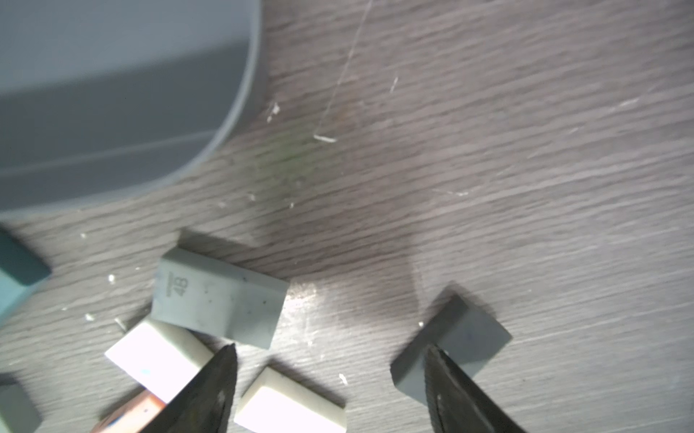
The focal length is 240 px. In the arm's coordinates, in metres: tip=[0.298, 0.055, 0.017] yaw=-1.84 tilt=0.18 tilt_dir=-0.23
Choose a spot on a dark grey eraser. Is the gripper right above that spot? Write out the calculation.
Dark grey eraser: pixel (461, 345)
Going straight down, the gripper lands at: (337, 339)
Error right in the picture: about 0.050 m
Error up in the picture: about 0.002 m
Picture right, in the arm's axes = (cos(yaw), sin(yaw)) = (cos(-1.84), sin(-1.84)) = (-0.266, -0.964)
Picture up, in the arm's axes = (-sin(yaw), cos(yaw)) = (0.964, -0.266)
Move = error right * picture right + error up * picture up = 0.050 * (-0.266, -0.964) + 0.002 * (0.964, -0.266) = (-0.011, -0.049) m
Target = tip + move = (0.298, 0.055) + (-0.011, -0.049) = (0.287, 0.006) m
Length of the move = sqrt((-0.011)^2 + (-0.049)^2) = 0.050 m
Lined up (within 0.02 m)? 0.050 >= 0.02, so no
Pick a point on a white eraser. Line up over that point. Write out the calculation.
White eraser: pixel (290, 406)
Going straight down, the gripper lands at: (337, 339)
Error right in the picture: about -0.019 m
Error up in the picture: about -0.027 m
Picture right, in the arm's axes = (cos(yaw), sin(yaw)) = (cos(-1.84), sin(-1.84)) = (-0.266, -0.964)
Picture up, in the arm's axes = (-sin(yaw), cos(yaw)) = (0.964, -0.266)
Move = error right * picture right + error up * picture up = -0.019 * (-0.266, -0.964) + (-0.027) * (0.964, -0.266) = (-0.021, 0.025) m
Target = tip + move = (0.298, 0.055) + (-0.021, 0.025) = (0.277, 0.080) m
Length of the move = sqrt((-0.021)^2 + 0.025^2) = 0.033 m
Lined up already (within 0.02 m)? 0.033 >= 0.02, so no
